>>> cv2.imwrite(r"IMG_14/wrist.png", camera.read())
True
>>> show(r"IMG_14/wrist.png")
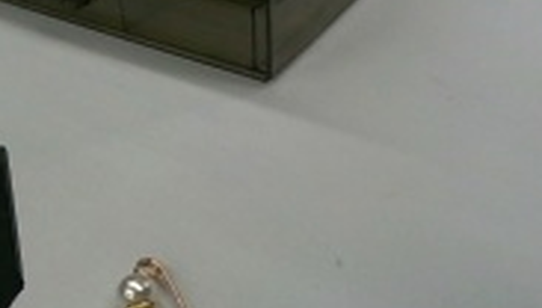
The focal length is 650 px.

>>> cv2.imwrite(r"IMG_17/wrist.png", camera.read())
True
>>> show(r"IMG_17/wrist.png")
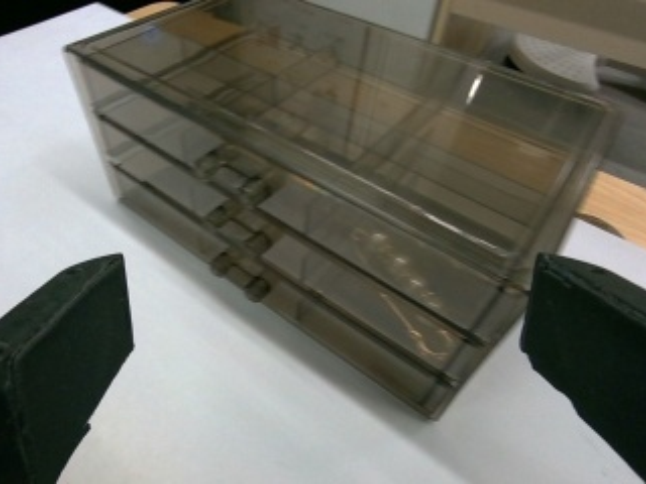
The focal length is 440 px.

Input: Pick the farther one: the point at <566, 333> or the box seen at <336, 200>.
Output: The box seen at <336, 200>.
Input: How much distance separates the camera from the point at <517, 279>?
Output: Around 13.5 centimetres.
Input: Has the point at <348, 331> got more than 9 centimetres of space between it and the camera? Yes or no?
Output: Yes.
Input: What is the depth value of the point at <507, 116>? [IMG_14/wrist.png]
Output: Around 25.4 centimetres.
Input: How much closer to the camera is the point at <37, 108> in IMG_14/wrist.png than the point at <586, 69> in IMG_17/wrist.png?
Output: 127.7 centimetres.
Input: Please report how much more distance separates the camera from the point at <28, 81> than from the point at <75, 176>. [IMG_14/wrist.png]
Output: Around 4.9 centimetres.
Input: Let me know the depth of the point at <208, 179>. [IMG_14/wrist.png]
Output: Around 22.7 centimetres.
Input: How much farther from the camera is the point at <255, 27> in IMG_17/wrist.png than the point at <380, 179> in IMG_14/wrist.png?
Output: 4.9 centimetres.
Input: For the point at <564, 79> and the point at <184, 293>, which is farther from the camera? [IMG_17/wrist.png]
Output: The point at <564, 79>.
